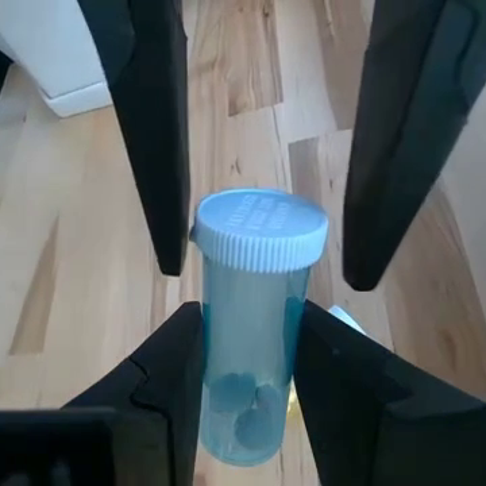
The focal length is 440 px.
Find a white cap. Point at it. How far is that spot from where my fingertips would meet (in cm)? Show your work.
Where the fingertips would meet: pixel (251, 317), depth ~ 10.9 cm
White cap: pixel (261, 228), depth ~ 8.4 cm
Ahead = object depth - fingertip depth = 8.4 - 10.9 = -2.5 cm
Right of the fingertips ~ 0.0 cm
Down from the fingertips ~ -2.1 cm
Straight-line distance = sqrt(ahead**2 + right**2 + down**2) = sqrt((-2.5)**2 + 0.0**2 + (-2.1)**2) = 3.3 cm
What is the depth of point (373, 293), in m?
0.237
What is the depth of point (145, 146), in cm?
8.0
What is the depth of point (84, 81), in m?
0.379
